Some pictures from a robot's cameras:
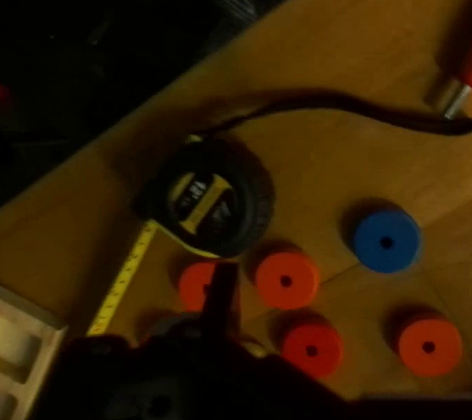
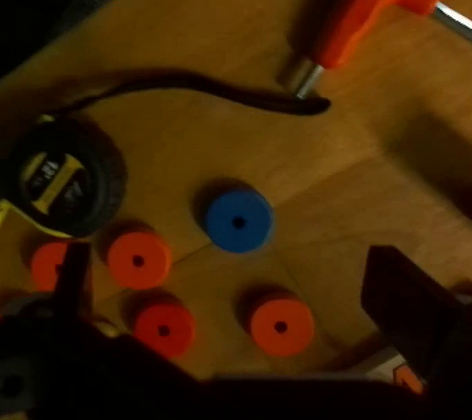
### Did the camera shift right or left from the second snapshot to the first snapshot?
left

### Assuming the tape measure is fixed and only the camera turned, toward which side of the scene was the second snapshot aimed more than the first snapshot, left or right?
right

